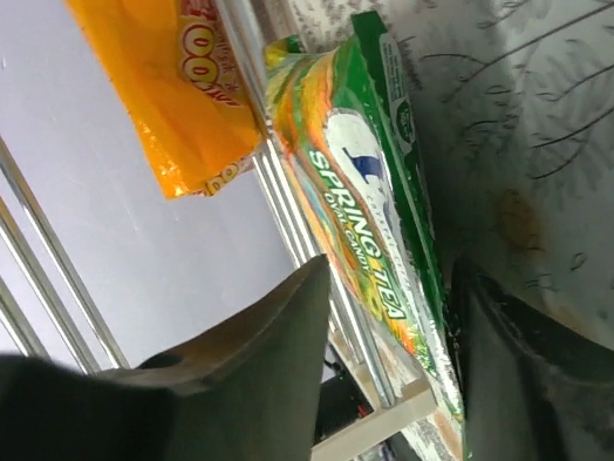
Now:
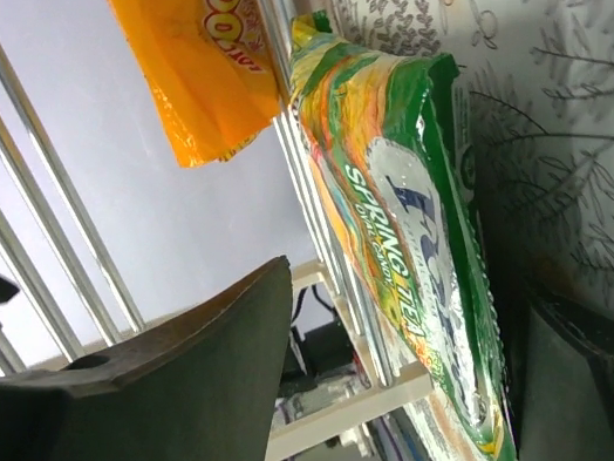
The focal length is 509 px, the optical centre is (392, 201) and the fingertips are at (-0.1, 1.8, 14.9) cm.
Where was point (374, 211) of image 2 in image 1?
[341, 195]
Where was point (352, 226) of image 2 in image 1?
[325, 222]
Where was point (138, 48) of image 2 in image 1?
[121, 88]
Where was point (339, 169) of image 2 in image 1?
[306, 160]
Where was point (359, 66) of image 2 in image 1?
[316, 60]
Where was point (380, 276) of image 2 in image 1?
[358, 266]
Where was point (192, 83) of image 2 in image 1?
[174, 118]
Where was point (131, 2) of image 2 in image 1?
[114, 48]
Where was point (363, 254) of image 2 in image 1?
[340, 248]
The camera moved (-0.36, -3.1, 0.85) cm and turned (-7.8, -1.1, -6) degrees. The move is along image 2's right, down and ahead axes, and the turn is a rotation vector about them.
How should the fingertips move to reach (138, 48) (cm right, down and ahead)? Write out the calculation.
In image 1: (121, 88)
Lens distortion: small
With the camera's turn undone = (121, 88) rotated by (7.8, 1.1, 6) degrees = (139, -15)
Disparity in y = -15 - 48 = -63 px
Pixels from centre = -15 - 201 = -216 px
Depth = (focal length * move down - pixels from centre * move ahead) / disparity = (509 * (-3.1) - (-216) * 0.85) / (-63) = (-1577.9 - (-183.6)) / (-63) = -1394.3 / (-63) = 22.1 cm
Right of the camera = (x - centre x) * depth / focal length = (138 - 392) * 22.1 / 509 = -11.0 cm
Down from the camera = (y - centre y) * depth / focal length = (48 - 201) * 22.1 / 509 = -6.6 cm
Offset = (right, down, depth) - fingertips = (-11.0, -6.6, 22.1) - (-0.1, 1.8, 14.9) = (-10.9, -8.4, 7.2) cm
Would closing now pinch that exact spot? no
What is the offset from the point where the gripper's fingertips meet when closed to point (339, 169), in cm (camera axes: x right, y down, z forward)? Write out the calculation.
In image 1: (306, 160)
Lens distortion: small
With the camera's turn undone = (306, 160) rotated by (7.8, 1.1, 6) degrees = (323, 81)
Disparity in y = 81 - 169 = -88 px
Pixels from centre = 81 - 201 = -120 px
Depth = (focal length * move down - pixels from centre * move ahead) / disparity = (509 * (-3.1) - (-120) * 0.85) / (-88) = (-1577.9 - (-102)) / (-88) = -1475.9 / (-88) = 16.8 cm
Right of the camera = (x - centre x) * depth / focal length = (339 - 392) * 16.8 / 509 = -1.7 cm
Down from the camera = (y - centre y) * depth / focal length = (169 - 201) * 16.8 / 509 = -1.1 cm
Offset = (right, down, depth) - fingertips = (-1.7, -1.1, 16.8) - (-0.1, 1.8, 14.9) = (-1.6, -2.9, 1.9) cm
Would closing now pinch that exact spot? no
